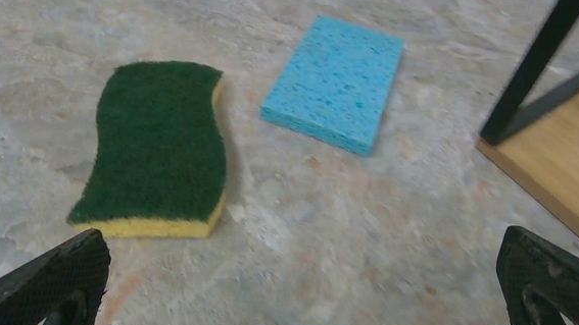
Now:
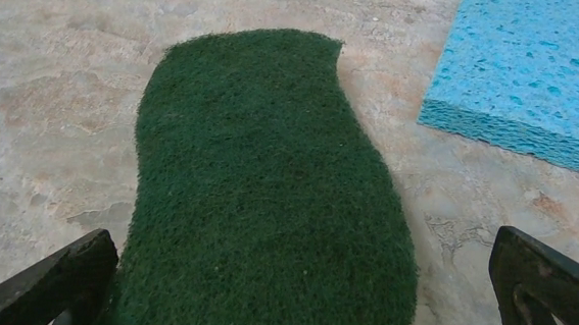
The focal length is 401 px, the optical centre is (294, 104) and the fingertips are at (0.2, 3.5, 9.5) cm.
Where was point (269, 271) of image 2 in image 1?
[155, 185]
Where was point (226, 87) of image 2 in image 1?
[148, 97]
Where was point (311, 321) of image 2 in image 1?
[171, 204]
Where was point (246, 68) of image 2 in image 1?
[160, 87]
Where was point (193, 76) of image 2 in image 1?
[130, 89]
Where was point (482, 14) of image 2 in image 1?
[308, 53]
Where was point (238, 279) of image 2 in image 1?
[142, 187]
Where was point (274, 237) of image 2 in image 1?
[161, 172]
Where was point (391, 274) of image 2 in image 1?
[210, 190]
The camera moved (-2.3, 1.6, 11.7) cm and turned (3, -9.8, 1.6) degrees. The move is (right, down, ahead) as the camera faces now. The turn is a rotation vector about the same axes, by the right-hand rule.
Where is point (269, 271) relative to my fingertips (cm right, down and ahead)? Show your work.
Match in image 1: (155, 185)
Lens distortion: small
Without the rotation = (155, 185) rotated by (-3, 9.8, -1.6) degrees = (230, 206)
Disparity in y = 206 - 271 = -65 px
Pixels from centre = 206 - 104 = 102 px
Depth = (focal length × move down - pixels from centre × move ahead) / disparity = (401 × 1.6 - 102 × 11.7) / (-65) = (641.6 - 1193.4) / (-65) = -551.8 / (-65) = 8.5 cm
Right of the camera = (x - centre x) × depth / focal length = (269 - 294) × 8.5 / 401 = -0.5 cm
Down from the camera = (y - centre y) × depth / focal length = (271 - 104) × 8.5 / 401 = 3.5 cm
Offset = (right, down, depth) - fingertips = (-0.5, 3.5, 8.5) - (0.2, 3.5, 9.5) = (-0.7, 0.0, -1.0) cm
Between the fingers? yes
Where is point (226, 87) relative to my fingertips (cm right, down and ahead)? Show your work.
Match in image 1: (148, 97)
Lens distortion: small
Without the rotation = (148, 97) rotated by (-3, 9.8, -1.6) degrees = (222, 121)
Disparity in y = 121 - 87 = 34 px
Pixels from centre = 121 - 104 = 17 px
Depth = (focal length × move down - pixels from centre × move ahead) / disparity = (401 × 1.6 - 17 × 11.7) / 34 = (641.6 - 198.9) / 34 = 442.7 / 34 = 13.0 cm
Right of the camera = (x - centre x) × depth / focal length = (226 - 294) × 13.0 / 401 = -2.2 cm
Down from the camera = (y - centre y) × depth / focal length = (87 - 104) × 13.0 / 401 = -0.6 cm
Offset = (right, down, depth) - fingertips = (-2.2, -0.6, 13.0) - (0.2, 3.5, 9.5) = (-2.4, -4.1, 3.5) cm
Between the fingers? no
